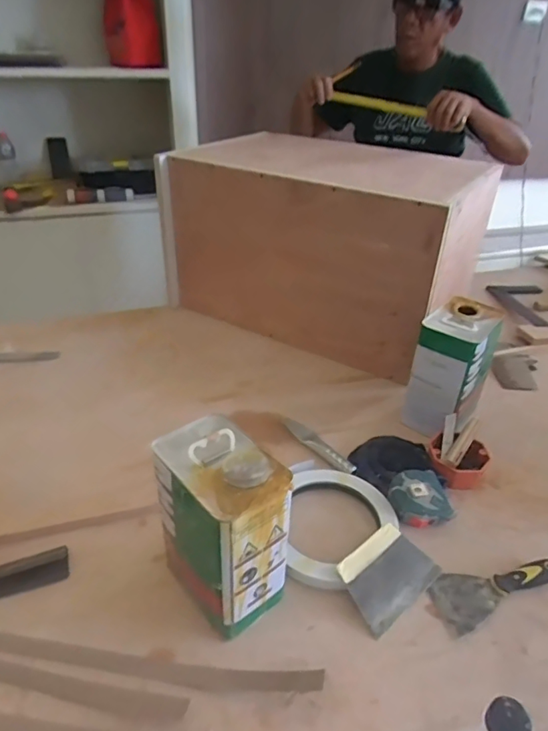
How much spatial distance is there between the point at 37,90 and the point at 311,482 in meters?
1.89

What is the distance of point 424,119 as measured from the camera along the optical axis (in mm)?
1405

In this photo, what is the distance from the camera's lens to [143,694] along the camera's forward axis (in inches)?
22.49

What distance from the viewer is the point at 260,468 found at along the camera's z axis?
1.850 ft

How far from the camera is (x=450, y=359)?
0.86 metres

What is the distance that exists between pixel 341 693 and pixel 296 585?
0.478 feet

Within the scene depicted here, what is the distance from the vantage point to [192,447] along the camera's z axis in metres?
0.58

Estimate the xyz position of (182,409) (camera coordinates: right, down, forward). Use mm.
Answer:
(-192, 93, 1036)

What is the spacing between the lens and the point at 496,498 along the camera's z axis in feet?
2.77

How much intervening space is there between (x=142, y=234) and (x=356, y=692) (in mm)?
1593

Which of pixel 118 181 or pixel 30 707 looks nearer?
pixel 30 707

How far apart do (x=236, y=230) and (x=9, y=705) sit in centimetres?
92.9

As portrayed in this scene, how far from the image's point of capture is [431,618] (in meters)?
0.67

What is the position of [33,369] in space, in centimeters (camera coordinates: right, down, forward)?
(-55.1, 0.8, 113.6)

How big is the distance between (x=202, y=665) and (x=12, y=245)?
165.3 centimetres

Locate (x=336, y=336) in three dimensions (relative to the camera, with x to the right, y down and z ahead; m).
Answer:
(0.147, -0.068, 1.166)

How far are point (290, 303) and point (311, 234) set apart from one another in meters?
0.19

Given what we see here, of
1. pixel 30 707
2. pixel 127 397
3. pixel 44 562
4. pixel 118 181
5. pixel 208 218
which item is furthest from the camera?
pixel 118 181

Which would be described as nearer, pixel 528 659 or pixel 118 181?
pixel 528 659

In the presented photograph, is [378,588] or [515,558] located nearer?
[378,588]

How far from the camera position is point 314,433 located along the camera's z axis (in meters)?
0.92

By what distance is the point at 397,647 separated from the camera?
0.64m

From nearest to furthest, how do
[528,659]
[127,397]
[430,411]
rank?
[528,659]
[430,411]
[127,397]
